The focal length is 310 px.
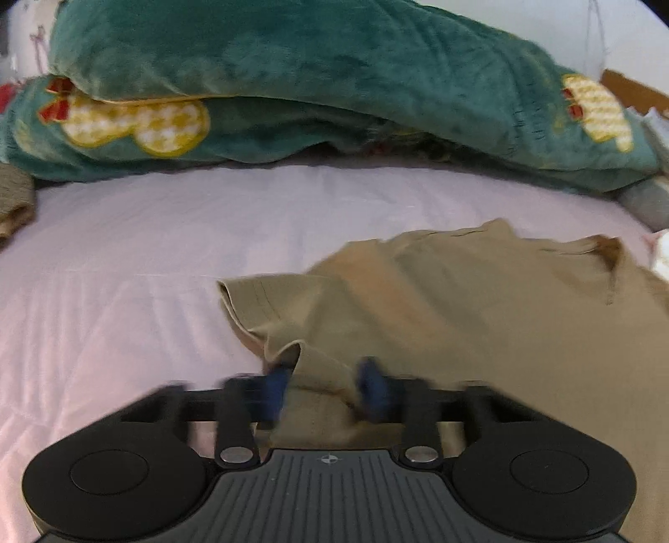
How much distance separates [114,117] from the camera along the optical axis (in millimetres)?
274

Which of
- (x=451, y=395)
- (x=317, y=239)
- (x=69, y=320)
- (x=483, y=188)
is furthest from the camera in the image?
(x=483, y=188)

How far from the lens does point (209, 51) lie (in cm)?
22.9

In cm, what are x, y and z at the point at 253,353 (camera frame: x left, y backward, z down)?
(4.3, -16.8, 3.7)

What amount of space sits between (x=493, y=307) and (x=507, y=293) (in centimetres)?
2.7

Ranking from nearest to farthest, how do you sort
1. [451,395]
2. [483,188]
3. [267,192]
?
[451,395]
[267,192]
[483,188]

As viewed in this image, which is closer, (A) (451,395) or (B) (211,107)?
(A) (451,395)

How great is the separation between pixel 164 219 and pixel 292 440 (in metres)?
0.24

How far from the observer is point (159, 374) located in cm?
14.9

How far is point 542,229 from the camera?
0.34 metres

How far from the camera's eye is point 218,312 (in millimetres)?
188

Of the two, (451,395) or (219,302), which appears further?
(219,302)

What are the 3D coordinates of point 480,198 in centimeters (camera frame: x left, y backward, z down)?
(-19.9, -37.3, -11.7)

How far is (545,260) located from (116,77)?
503 millimetres

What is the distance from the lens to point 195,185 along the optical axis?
1.043 ft

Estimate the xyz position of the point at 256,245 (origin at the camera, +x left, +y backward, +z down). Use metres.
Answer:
(0.059, -0.244, -0.032)

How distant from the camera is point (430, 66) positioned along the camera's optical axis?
29.8 cm

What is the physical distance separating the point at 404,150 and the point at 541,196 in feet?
0.83

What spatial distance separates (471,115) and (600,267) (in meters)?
0.26

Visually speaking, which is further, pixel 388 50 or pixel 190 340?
pixel 388 50

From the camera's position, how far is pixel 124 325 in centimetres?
17.0

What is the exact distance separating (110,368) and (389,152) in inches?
17.63

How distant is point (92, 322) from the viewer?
16.6 centimetres
